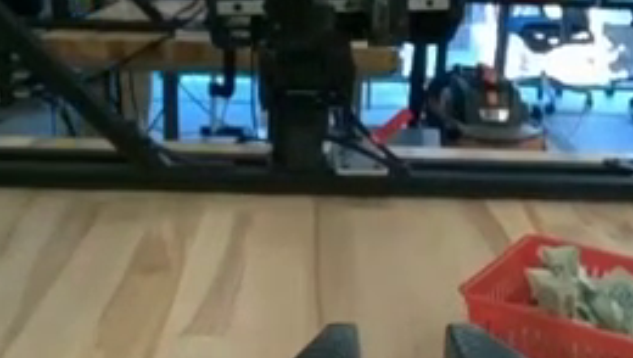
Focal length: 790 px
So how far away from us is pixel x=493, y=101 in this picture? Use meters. 2.854
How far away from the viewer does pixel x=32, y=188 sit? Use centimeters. 76.1
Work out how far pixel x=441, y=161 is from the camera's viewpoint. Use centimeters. 82.9
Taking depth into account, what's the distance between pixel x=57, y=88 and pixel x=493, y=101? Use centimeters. 227.4
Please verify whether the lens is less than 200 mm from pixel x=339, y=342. Yes.
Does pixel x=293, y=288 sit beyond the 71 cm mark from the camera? No.
